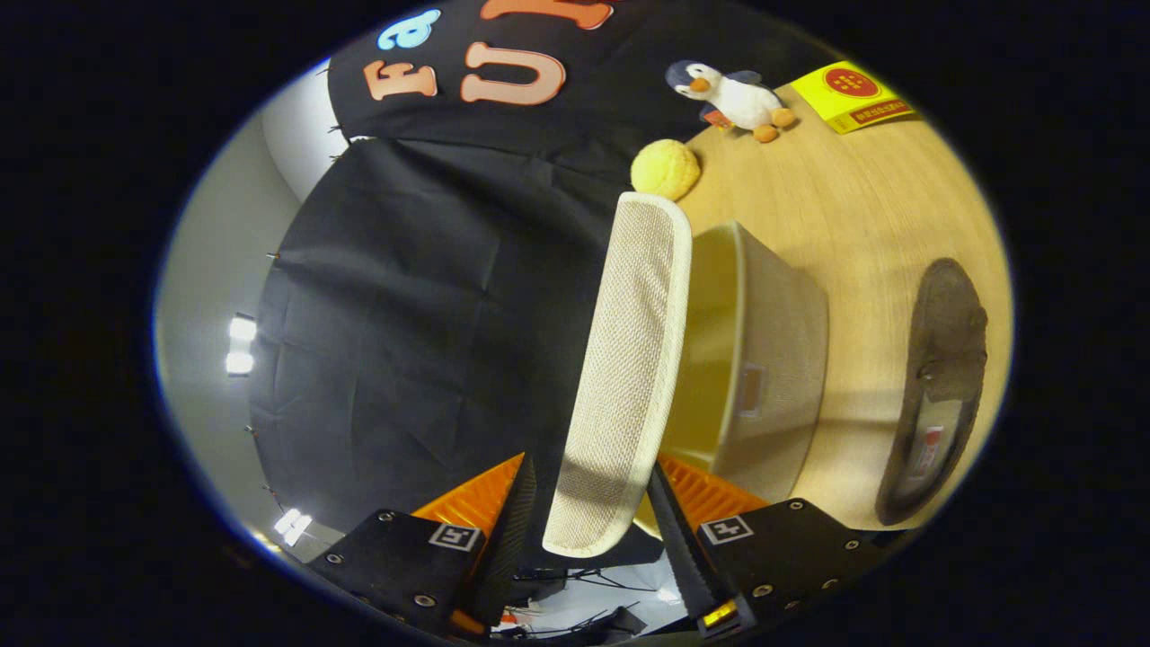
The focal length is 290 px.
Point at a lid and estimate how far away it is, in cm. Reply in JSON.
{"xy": [628, 359], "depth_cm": 12.7}
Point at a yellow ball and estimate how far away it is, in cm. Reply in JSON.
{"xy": [664, 169], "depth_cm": 48.0}
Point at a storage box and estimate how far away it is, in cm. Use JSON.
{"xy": [765, 359], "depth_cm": 17.7}
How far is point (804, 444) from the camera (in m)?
0.216
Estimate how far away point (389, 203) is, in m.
0.781
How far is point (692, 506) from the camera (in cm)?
8.6
